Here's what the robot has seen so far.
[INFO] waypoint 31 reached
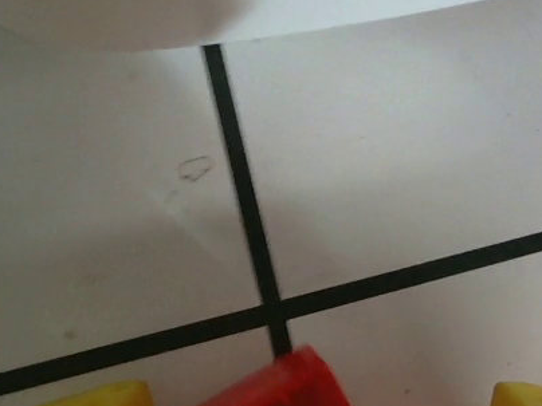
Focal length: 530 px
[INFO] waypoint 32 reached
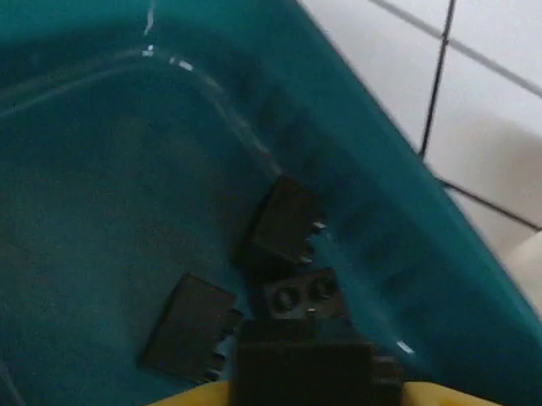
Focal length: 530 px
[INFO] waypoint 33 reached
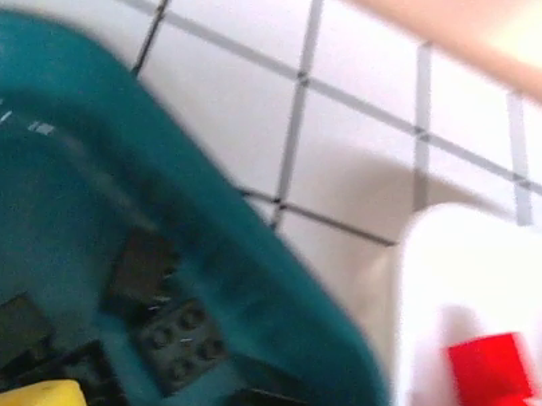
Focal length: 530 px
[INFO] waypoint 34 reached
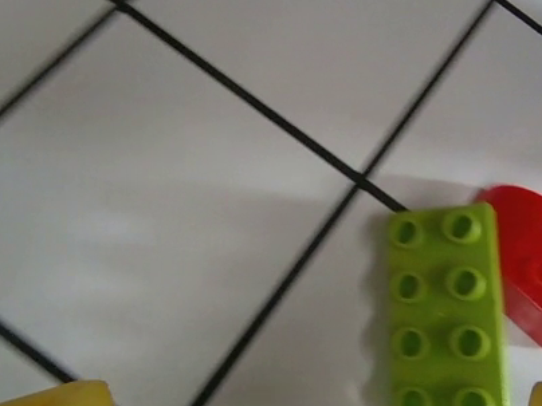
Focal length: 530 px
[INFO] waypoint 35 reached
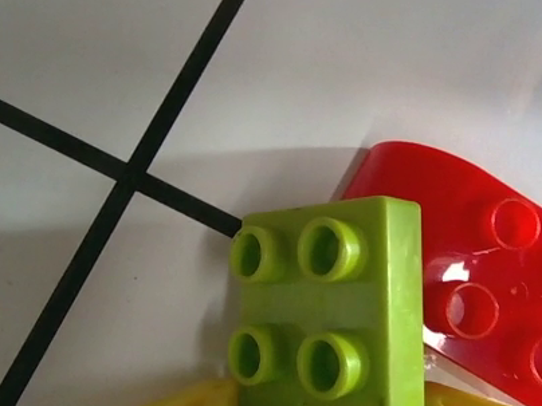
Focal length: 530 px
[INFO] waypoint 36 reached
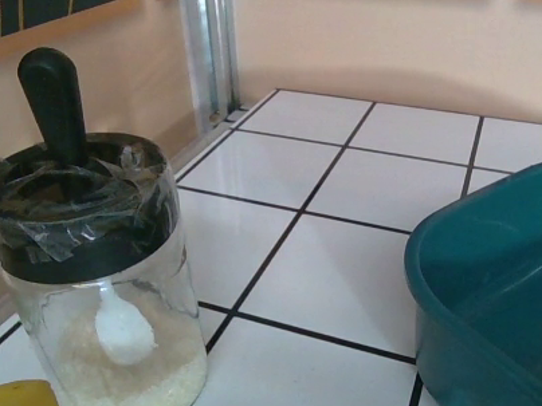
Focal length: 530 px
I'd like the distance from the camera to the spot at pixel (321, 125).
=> 46.5 cm
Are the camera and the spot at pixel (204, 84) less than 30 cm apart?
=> no
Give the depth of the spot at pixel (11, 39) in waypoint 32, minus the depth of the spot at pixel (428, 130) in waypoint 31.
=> 8.9 cm
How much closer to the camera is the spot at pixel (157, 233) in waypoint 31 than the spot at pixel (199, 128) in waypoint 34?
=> 7.2 cm
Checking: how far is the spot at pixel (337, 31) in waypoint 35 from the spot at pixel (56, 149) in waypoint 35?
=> 6.0 cm
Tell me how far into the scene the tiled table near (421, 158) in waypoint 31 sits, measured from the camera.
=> 10.6 cm
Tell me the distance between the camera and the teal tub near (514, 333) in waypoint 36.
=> 24.6 cm
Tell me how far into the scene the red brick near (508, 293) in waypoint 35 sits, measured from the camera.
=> 8.5 cm
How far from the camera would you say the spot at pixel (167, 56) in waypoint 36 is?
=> 49.4 cm
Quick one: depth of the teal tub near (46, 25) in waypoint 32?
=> 20.0 cm
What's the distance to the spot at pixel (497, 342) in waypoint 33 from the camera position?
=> 28.8 cm
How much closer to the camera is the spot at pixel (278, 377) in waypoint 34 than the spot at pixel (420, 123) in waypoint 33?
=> 24.1 cm
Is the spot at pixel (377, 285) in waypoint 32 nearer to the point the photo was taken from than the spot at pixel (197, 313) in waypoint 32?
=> no
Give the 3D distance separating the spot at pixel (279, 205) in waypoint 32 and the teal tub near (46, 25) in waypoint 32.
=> 10.8 cm
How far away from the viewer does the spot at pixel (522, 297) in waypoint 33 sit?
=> 32.7 cm
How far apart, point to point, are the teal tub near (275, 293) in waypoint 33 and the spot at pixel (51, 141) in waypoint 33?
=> 13.2 cm
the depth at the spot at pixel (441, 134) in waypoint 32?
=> 28.9 cm
